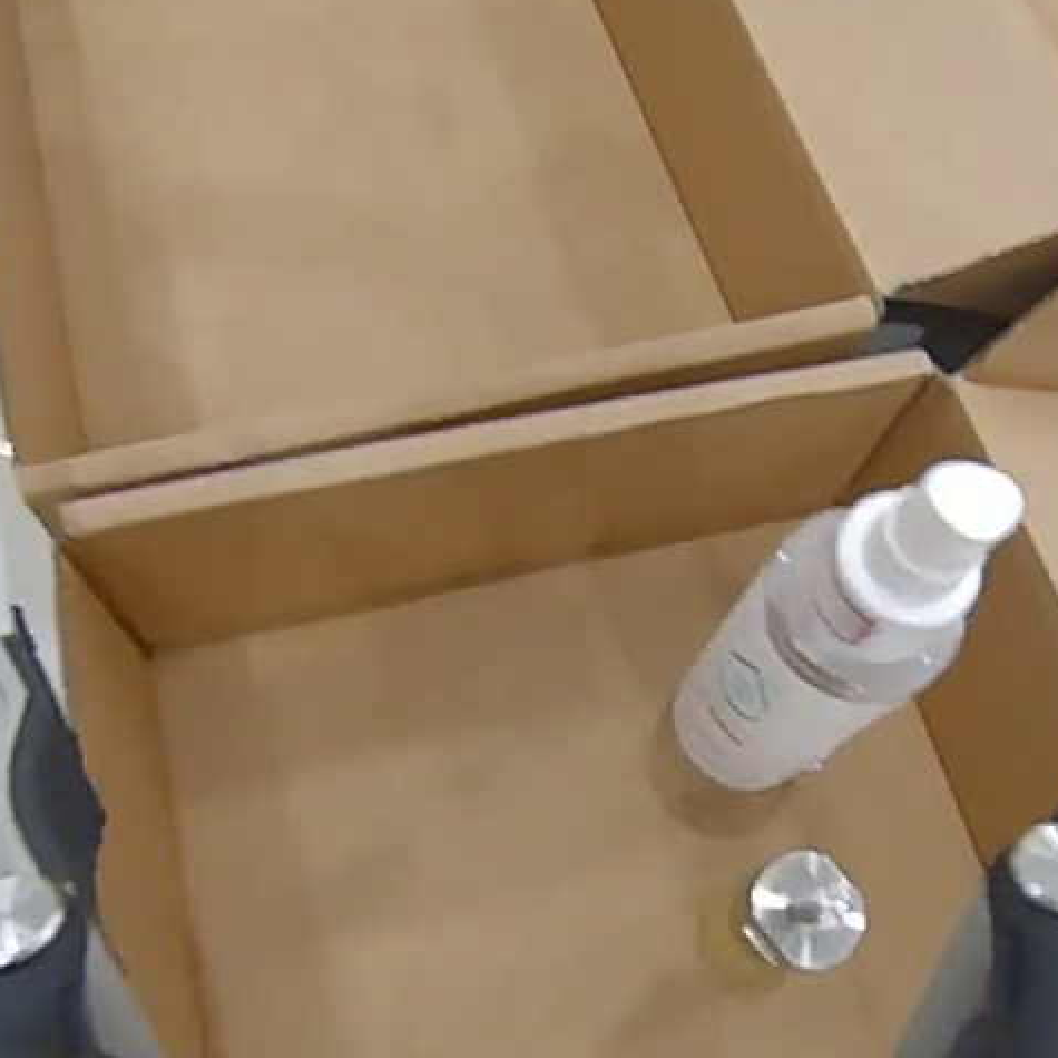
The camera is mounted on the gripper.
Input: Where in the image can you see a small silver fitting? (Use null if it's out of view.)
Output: (805, 907)
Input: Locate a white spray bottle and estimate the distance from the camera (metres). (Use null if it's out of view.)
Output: (834, 660), 0.20 m
